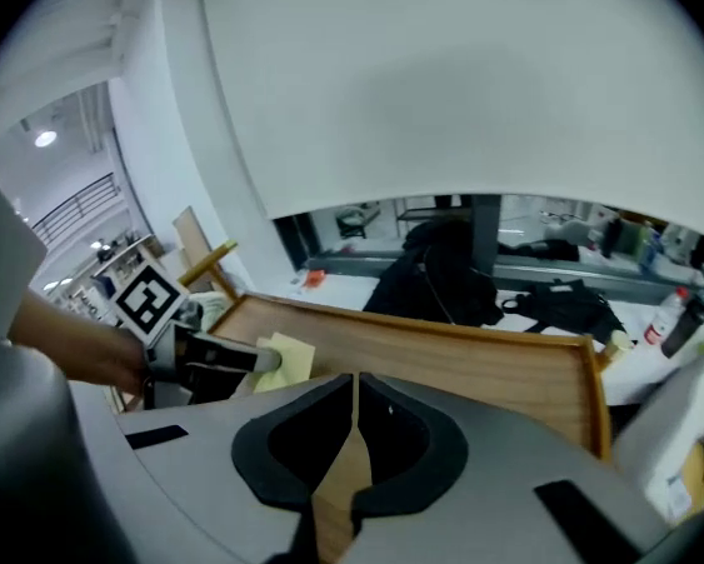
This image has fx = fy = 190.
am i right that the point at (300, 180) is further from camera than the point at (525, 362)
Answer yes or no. Yes
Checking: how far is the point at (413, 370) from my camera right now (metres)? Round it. 0.20
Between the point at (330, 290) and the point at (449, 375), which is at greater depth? point at (330, 290)
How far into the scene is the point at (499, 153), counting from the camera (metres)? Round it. 0.31
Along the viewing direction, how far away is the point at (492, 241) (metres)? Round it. 0.48
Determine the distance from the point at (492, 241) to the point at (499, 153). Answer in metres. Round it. 0.25
